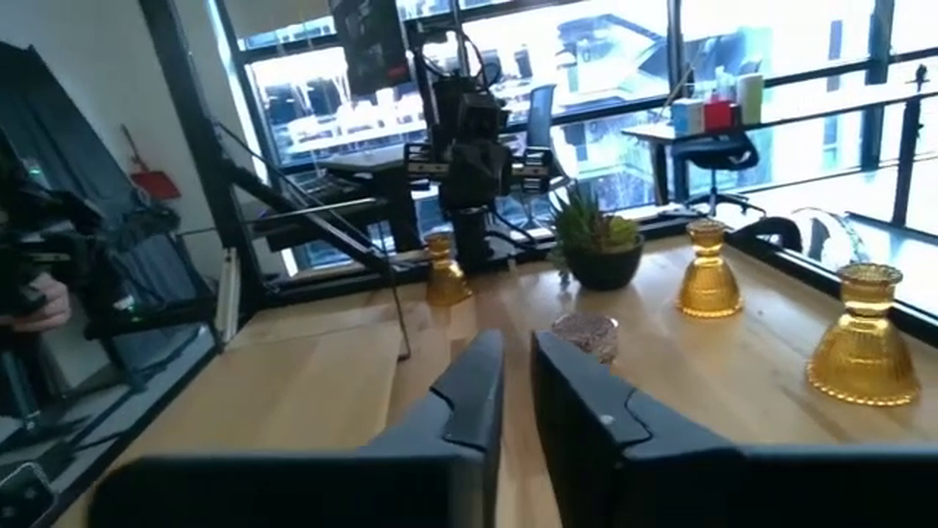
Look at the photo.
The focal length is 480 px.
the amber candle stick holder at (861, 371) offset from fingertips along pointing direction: 20 centimeters
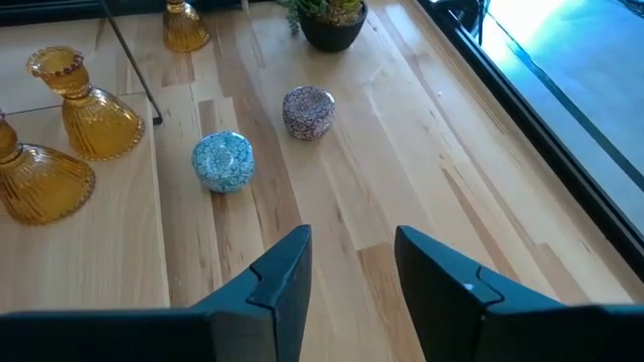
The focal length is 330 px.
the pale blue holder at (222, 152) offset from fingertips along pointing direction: 23 centimeters
